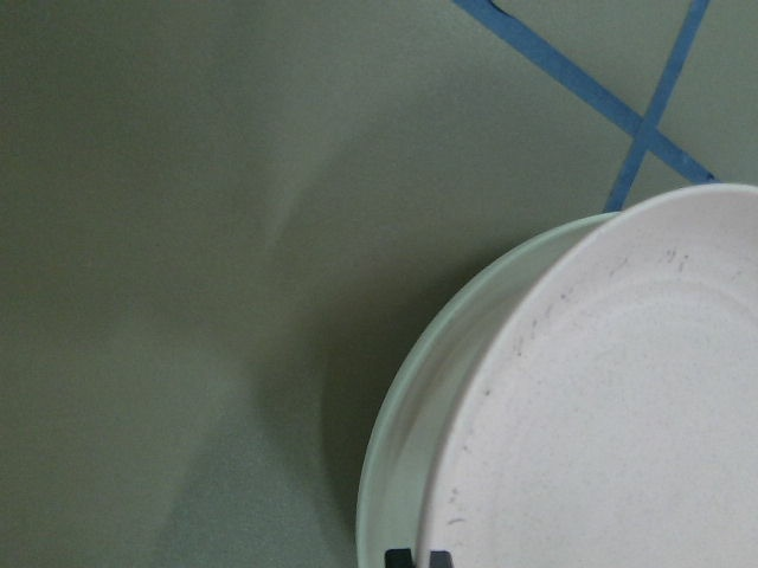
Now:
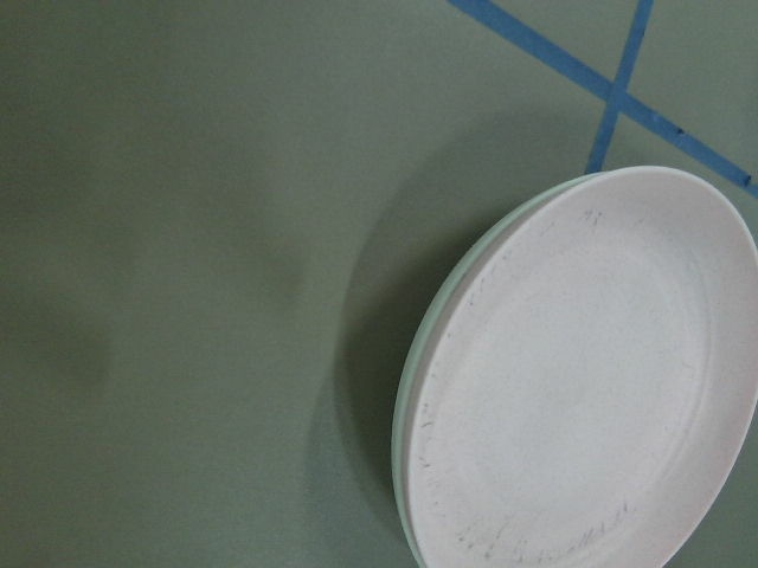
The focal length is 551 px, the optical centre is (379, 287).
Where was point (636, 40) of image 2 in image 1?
[672, 75]
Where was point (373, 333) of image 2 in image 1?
[353, 363]
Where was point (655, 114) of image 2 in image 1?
[685, 155]
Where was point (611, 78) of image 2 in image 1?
[641, 113]
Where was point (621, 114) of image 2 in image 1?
[648, 152]
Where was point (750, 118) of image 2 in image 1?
out of view
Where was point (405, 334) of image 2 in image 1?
[389, 367]
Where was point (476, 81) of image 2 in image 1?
[493, 102]
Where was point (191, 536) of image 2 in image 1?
out of view
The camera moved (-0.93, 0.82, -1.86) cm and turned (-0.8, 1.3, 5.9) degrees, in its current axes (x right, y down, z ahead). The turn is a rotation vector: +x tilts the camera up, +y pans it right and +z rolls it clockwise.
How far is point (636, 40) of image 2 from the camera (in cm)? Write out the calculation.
Match in image 1: (672, 75)
Lens distortion: small
With the camera's turn undone = (672, 75) rotated by (0.8, -1.3, -5.9) degrees = (634, 40)
Shift in x = 634 - 636 = -2 px, too small to triangulate
Depth ≈ 26.8 cm
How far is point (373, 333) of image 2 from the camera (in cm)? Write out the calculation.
Match in image 1: (353, 363)
Lens distortion: small
With the camera's turn undone = (353, 363) rotated by (0.8, -1.3, -5.9) degrees = (348, 358)
Shift in x = 348 - 373 = -25 px
Pixels from centre = 348 - 379 = -31 px
Depth = (focal length * move right - pixels from centre * move ahead) / shift = (551 * (-0.93) - (-31) * (-1.86)) / (-25) = (-512.43 - 57.66) / (-25) = -570.09 / (-25) = 22.8 cm
